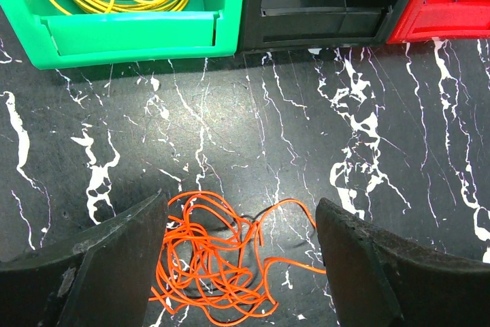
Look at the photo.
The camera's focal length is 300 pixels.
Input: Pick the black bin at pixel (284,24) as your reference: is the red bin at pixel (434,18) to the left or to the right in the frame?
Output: Right.
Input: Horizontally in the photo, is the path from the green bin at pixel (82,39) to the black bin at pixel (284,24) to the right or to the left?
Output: Right.
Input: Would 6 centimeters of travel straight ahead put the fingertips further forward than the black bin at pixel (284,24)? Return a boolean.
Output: False
